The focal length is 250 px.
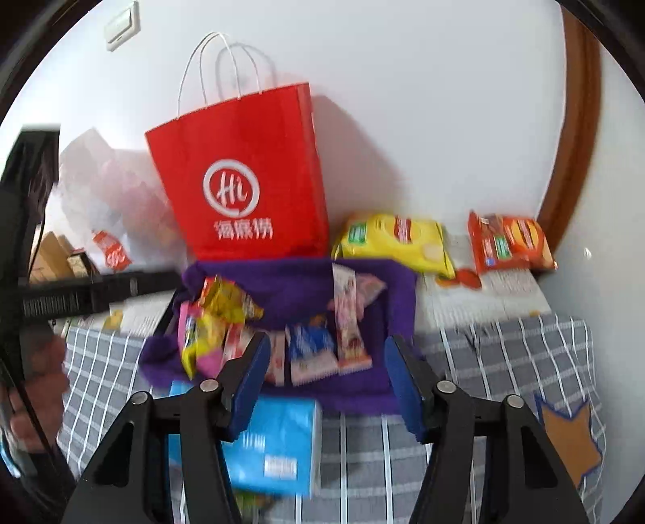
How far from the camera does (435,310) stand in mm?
316

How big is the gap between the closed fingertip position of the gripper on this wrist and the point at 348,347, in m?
0.147

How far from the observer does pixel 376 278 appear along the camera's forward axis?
33.2cm

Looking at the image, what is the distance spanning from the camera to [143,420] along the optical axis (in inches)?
1.99

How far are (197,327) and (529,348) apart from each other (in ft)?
1.373

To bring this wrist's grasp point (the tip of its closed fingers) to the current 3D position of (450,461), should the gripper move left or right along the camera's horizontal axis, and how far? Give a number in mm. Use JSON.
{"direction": "right", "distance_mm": 29}

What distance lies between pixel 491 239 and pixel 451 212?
0.304 ft

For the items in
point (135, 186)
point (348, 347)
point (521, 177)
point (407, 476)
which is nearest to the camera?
point (407, 476)

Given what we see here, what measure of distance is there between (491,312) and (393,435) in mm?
218

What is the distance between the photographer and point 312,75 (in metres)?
0.266

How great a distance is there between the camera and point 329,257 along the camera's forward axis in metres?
0.382

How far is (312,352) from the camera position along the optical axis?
256mm

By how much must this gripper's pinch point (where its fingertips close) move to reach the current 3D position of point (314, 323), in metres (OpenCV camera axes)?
(-0.016, 0.018, 0.150)

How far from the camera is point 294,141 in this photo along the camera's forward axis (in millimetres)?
242

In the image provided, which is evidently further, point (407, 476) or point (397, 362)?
point (407, 476)

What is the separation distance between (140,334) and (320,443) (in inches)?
12.65

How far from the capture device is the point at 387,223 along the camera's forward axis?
390mm

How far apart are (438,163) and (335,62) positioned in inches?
8.98

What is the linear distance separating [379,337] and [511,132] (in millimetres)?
403

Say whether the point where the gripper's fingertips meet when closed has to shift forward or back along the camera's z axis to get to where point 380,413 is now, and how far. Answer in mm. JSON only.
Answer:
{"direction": "forward", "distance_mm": 90}

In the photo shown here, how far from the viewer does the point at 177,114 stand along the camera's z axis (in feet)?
0.952

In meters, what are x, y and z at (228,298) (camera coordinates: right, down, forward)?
(-0.126, 0.029, 0.298)

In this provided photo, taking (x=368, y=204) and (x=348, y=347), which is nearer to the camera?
(x=348, y=347)

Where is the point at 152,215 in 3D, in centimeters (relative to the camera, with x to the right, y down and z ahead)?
(-29.6, -9.9, 33.5)

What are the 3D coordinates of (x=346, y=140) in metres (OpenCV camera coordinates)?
(0.029, -0.205, 0.341)

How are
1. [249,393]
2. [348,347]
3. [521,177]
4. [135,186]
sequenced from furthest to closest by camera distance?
1. [521,177]
2. [135,186]
3. [348,347]
4. [249,393]
